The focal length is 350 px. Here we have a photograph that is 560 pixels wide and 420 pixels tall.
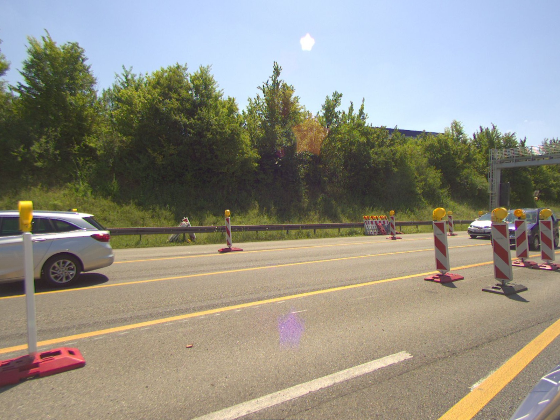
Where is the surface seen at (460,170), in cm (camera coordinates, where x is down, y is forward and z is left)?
(-456, 4194, -2161)

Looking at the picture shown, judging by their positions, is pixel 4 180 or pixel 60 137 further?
pixel 60 137

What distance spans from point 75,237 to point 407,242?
13.8m

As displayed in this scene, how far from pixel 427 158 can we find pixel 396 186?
9.65 meters

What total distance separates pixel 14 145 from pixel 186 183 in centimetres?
954

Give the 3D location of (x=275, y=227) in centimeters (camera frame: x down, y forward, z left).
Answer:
(93, 1897, 26)

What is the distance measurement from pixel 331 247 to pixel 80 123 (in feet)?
58.1

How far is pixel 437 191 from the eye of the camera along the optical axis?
122ft

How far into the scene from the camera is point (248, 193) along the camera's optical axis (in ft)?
82.7

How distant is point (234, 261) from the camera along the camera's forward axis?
33.8 ft

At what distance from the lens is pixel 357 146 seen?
3156cm

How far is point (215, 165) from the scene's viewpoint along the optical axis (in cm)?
2386

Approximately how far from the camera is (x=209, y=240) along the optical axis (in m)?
16.6

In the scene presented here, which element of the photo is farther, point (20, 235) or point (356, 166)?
point (356, 166)

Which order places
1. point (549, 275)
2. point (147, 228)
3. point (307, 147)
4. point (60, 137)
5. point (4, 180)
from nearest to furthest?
point (549, 275) < point (147, 228) < point (4, 180) < point (60, 137) < point (307, 147)

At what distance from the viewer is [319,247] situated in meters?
14.1

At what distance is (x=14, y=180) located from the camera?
59.5 ft

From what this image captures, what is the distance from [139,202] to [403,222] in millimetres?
17635

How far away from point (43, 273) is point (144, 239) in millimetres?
9040

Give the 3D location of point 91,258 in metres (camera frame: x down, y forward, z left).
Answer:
(0.96, 7.12, 3.89)

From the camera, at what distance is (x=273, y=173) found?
27.5 m

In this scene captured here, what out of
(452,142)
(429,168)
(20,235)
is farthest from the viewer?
(452,142)
